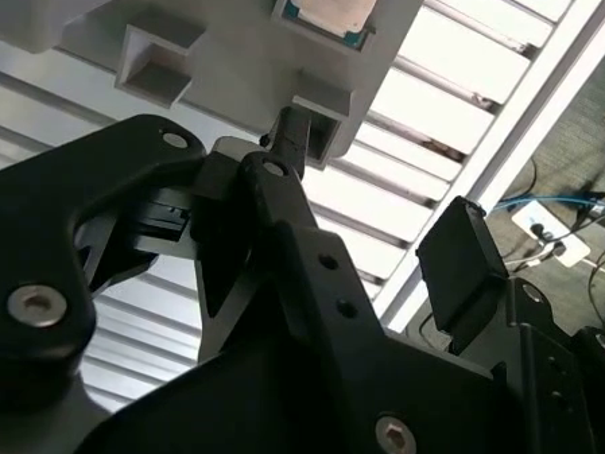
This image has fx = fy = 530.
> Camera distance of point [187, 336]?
46.7 cm.
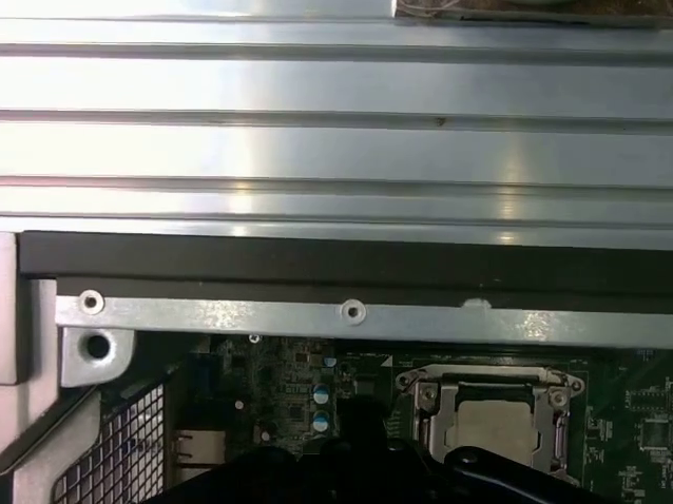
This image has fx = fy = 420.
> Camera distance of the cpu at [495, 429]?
22.2 cm.
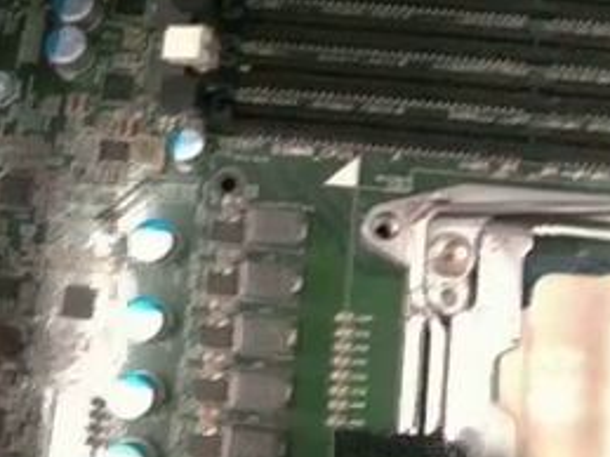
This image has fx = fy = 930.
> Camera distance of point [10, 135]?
19.5 cm.
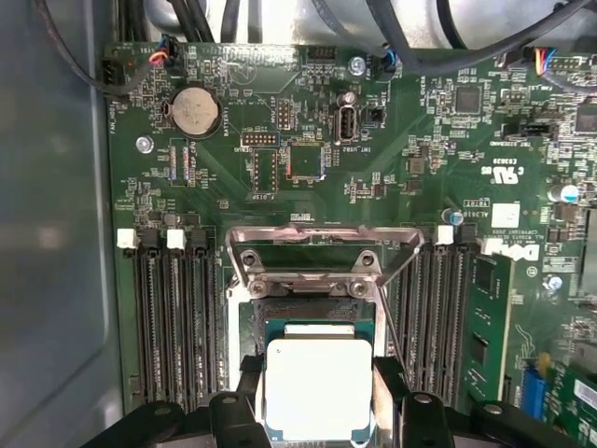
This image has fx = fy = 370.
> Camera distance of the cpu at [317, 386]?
14.3 cm.
